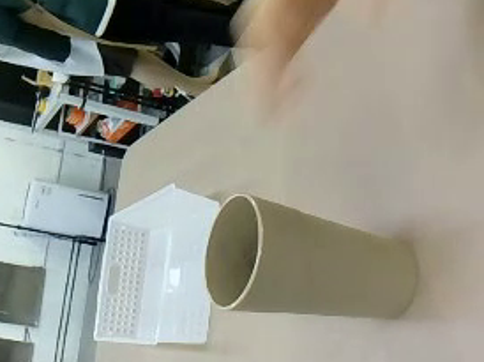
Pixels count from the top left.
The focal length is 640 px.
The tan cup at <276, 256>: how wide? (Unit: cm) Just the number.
7.0
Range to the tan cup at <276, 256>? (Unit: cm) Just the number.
43.1
